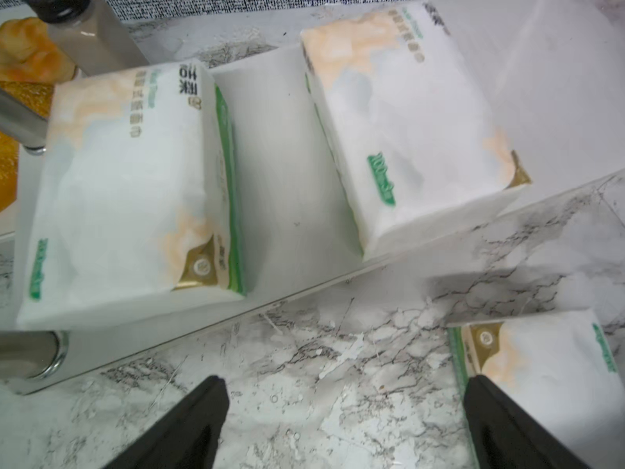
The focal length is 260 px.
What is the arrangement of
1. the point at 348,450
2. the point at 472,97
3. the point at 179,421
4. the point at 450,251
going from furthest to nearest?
the point at 450,251 → the point at 348,450 → the point at 472,97 → the point at 179,421

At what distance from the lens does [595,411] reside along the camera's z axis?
0.434ft

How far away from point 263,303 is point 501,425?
131 millimetres

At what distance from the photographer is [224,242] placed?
0.502 ft

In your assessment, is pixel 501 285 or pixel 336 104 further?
pixel 501 285

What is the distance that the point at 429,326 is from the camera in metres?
0.21

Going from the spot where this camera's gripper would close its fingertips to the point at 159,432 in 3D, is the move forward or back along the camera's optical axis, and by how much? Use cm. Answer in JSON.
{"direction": "back", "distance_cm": 2.4}

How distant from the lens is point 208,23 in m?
0.35

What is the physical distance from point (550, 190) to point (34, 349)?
331 millimetres

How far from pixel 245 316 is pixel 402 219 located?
0.378 ft

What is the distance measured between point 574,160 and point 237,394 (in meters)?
0.30

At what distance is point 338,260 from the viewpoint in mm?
169

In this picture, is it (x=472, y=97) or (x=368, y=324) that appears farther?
(x=368, y=324)

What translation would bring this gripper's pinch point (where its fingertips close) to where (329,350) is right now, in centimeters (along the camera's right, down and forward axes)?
(0.4, 3.7, 11.9)

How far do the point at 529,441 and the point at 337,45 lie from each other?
6.97 inches

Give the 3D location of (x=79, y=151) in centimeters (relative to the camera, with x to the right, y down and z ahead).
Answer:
(-11.3, -3.8, 14.2)

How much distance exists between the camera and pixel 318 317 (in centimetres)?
22.1

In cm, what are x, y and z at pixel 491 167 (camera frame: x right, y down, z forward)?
(8.7, -3.0, 12.0)

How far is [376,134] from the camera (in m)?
0.13

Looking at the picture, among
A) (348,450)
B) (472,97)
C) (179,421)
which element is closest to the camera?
(179,421)

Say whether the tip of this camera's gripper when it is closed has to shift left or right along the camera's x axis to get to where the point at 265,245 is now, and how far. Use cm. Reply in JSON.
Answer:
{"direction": "left", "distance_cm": 4.0}

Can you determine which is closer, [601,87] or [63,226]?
[63,226]

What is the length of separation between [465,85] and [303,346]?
0.20m

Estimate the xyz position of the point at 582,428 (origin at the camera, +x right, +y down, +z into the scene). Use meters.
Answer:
(0.152, 0.103, 0.130)

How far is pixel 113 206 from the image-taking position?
13.4cm

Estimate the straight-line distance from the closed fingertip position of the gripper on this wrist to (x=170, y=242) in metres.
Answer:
0.10

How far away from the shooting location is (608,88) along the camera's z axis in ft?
0.57
